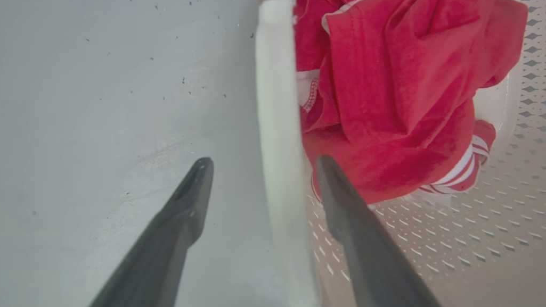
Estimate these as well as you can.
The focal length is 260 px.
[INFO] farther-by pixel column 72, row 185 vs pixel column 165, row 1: 37 mm
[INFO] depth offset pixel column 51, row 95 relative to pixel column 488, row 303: 74 mm
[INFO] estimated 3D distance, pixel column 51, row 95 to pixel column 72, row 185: 91 mm
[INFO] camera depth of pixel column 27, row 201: 261 mm
